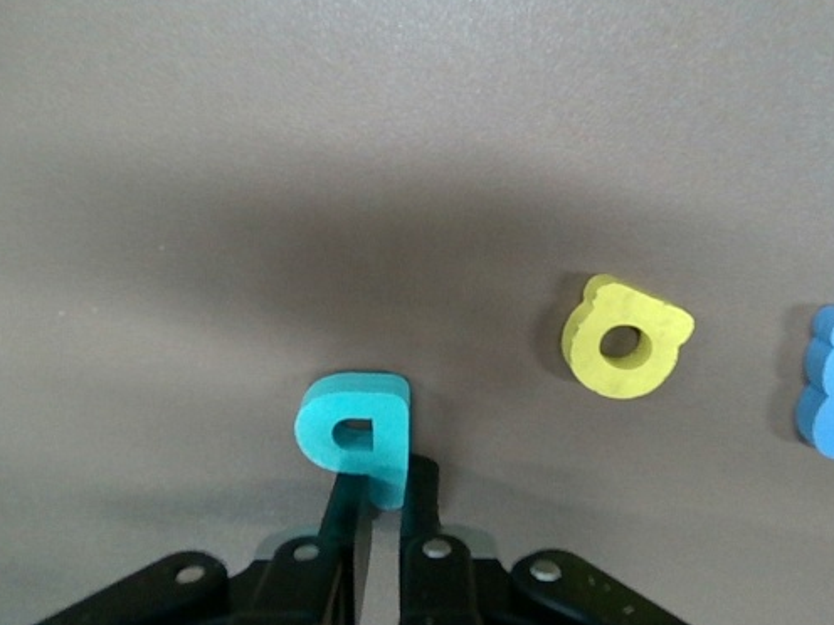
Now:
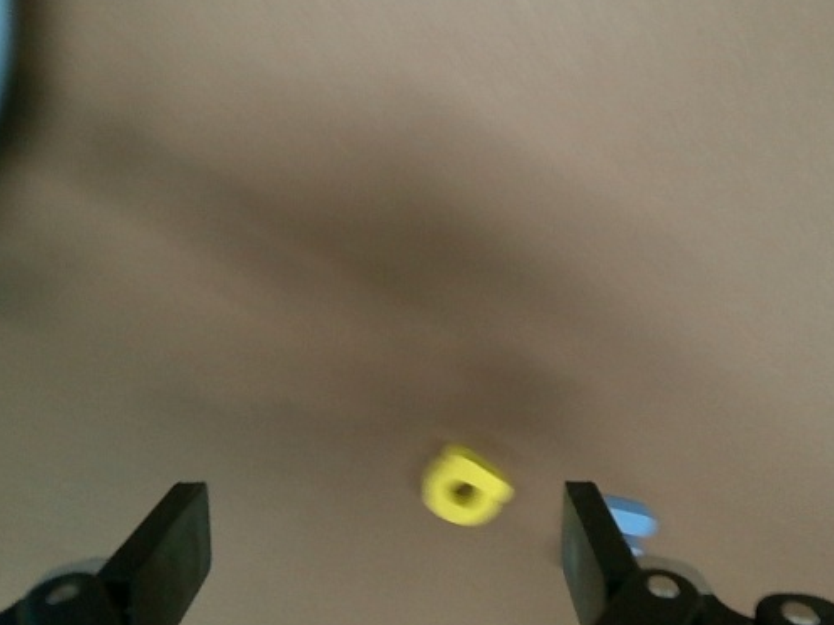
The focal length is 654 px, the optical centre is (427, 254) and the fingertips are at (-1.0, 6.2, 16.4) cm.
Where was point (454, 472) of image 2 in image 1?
[608, 313]
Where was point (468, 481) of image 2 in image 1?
[630, 322]
